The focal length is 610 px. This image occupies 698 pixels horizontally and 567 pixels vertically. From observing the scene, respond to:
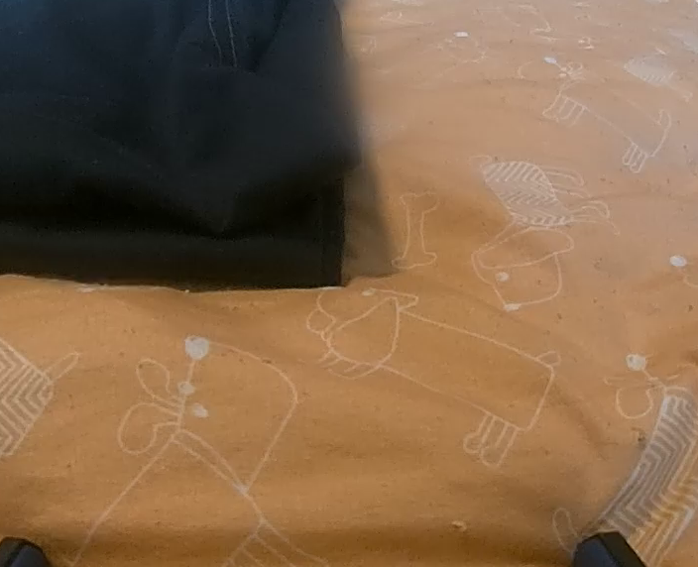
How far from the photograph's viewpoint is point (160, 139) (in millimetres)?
185

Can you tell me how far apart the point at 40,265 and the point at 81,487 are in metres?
0.075

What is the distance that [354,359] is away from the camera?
139mm

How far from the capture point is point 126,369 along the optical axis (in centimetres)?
13.0

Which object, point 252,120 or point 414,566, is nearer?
point 414,566

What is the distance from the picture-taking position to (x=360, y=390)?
0.132 metres

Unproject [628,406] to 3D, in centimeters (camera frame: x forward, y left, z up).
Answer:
(13.0, -6.4, -2.5)

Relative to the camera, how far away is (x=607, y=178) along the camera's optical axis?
0.214 m

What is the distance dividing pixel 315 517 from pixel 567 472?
0.172ft

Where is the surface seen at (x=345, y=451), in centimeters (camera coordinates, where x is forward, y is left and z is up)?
(12.1, 0.1, -3.3)

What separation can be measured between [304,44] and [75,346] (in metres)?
0.157

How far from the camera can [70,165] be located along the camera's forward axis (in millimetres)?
168

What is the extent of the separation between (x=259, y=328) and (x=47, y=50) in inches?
6.48

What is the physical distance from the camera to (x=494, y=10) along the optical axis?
1.071ft

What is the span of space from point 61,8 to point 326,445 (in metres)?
0.239

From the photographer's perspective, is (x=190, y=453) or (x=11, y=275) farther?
(x=11, y=275)

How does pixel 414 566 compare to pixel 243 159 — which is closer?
pixel 414 566

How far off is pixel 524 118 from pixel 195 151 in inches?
5.25

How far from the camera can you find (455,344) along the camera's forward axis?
0.468ft

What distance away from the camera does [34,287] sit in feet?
0.498

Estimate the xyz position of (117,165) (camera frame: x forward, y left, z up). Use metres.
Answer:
(0.170, 0.065, 0.036)
